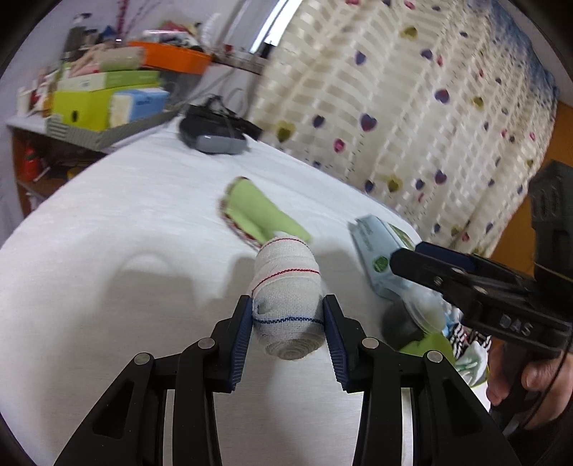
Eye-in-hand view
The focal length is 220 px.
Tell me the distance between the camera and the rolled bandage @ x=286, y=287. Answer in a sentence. The camera is separated from the rolled bandage @ x=286, y=287 by 117 mm.
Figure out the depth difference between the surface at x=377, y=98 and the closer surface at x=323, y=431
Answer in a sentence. The camera's distance to the surface at x=377, y=98 is greater than its distance to the surface at x=323, y=431 by 466 mm.
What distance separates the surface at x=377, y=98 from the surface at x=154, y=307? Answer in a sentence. The straight-line distance between the surface at x=377, y=98 and the surface at x=154, y=307 is 817 mm.
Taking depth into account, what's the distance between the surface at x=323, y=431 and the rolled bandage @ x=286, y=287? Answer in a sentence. Measured in 3D, the distance from the surface at x=323, y=431 to the rolled bandage @ x=286, y=287 is 125 mm.
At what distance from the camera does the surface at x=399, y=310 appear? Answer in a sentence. In this image, the depth of the surface at x=399, y=310 is roughly 216 mm.
